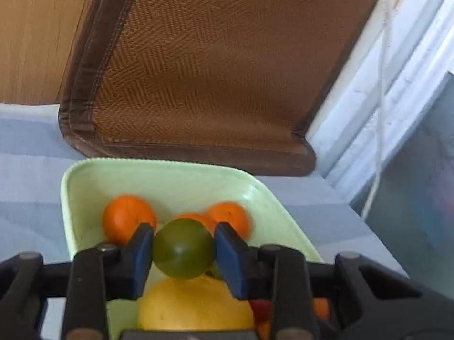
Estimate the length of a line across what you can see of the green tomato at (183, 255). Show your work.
Physical size ≈ 2.7 cm
Edge pixels: (183, 217), (183, 279)
Size in pixels = 279 − 217 = 62 px
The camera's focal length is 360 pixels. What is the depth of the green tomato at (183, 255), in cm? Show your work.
Distance from the camera = focal length × physical size ÷ size in pixels = 360 × 2.7 ÷ 62 = 15.7 cm
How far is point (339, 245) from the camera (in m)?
0.366
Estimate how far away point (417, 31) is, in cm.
46.2
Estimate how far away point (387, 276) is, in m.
0.080
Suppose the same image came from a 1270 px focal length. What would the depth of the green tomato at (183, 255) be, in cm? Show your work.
Distance from the camera = focal length × physical size ÷ size in pixels = 1270 × 2.7 ÷ 62 = 55.3 cm
